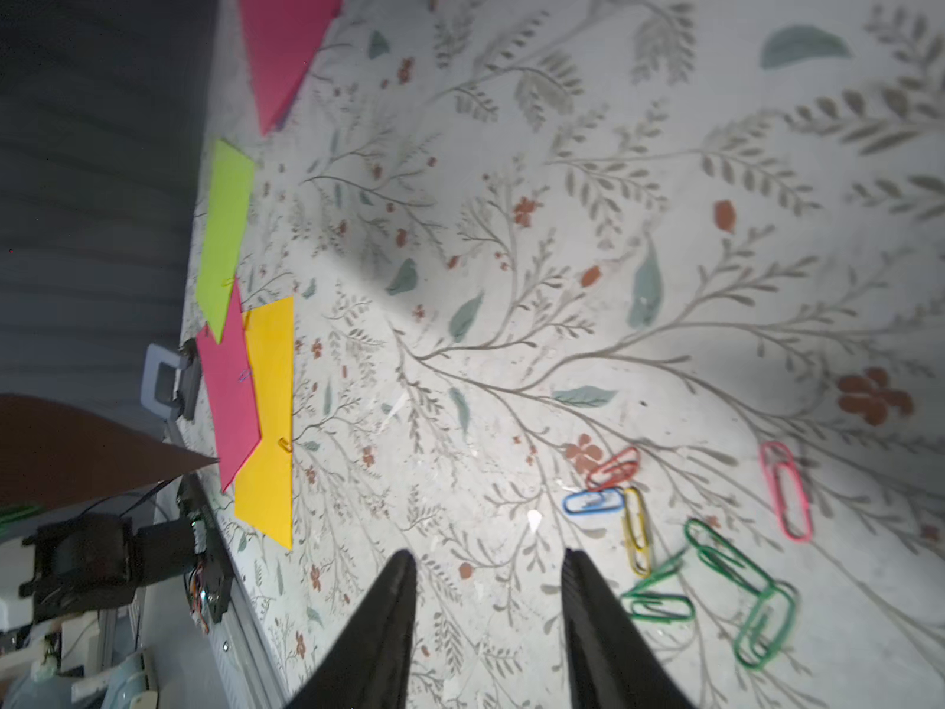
Operator: Is the orange clip near (283, 444) positioned to the left or right of the gripper in this frame?
Robot: The orange clip near (283, 444)? left.
Operator: Along the approach direction, how far must the gripper still advance to reach the orange clip near (283, 444)? Measure in cm.
Robot: 21.7 cm forward.
